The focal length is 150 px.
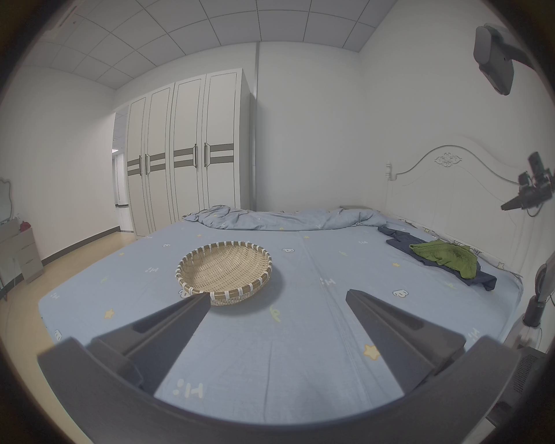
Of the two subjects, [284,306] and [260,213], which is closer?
[284,306]

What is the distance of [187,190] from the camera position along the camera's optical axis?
4.555 feet

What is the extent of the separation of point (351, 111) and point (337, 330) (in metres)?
2.332

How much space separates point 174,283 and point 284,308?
0.345 metres

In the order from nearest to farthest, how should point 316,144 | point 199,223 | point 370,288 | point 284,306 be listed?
1. point 284,306
2. point 370,288
3. point 199,223
4. point 316,144

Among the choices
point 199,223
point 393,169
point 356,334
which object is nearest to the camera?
point 356,334

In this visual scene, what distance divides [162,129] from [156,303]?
178.3cm

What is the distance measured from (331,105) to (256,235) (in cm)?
195.0

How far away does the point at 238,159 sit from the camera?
132.5 cm

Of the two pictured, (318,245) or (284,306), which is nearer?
(284,306)

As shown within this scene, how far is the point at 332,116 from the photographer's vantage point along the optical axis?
1.636 meters

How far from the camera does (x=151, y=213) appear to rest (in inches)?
57.15

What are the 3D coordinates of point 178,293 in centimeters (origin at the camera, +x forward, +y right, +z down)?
(35.0, -28.3, 20.3)

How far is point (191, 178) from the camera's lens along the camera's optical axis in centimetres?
135.7

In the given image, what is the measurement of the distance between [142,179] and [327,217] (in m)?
2.018

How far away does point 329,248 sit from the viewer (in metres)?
0.664

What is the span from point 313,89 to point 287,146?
880mm

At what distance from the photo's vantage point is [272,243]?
725mm

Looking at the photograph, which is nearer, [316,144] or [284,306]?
[284,306]

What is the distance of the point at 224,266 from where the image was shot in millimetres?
489

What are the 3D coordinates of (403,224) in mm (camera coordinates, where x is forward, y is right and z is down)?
(1011, 1039, 22)

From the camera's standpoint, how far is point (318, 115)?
1643mm

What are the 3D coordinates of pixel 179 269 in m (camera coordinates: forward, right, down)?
(0.351, -0.269, 0.131)
